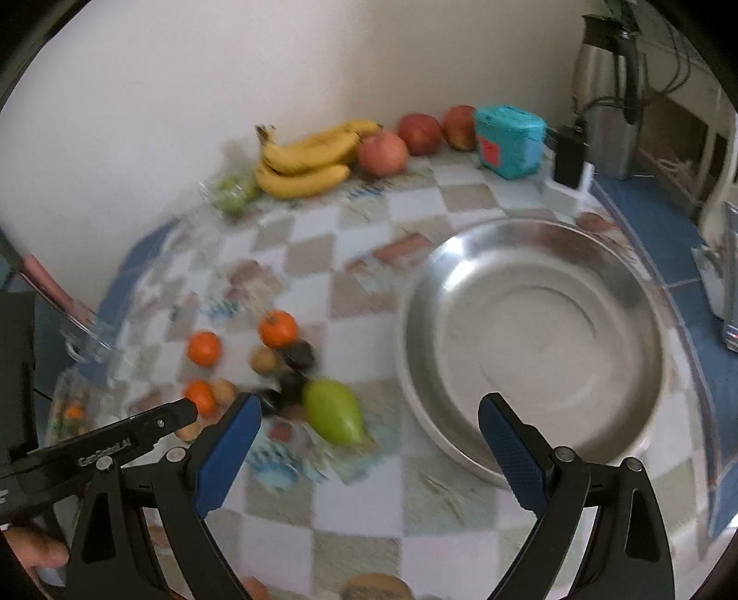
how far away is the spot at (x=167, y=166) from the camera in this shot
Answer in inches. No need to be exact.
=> 18 inches.
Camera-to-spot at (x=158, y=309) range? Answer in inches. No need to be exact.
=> 15 inches.
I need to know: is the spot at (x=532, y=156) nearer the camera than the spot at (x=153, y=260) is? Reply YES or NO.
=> YES.
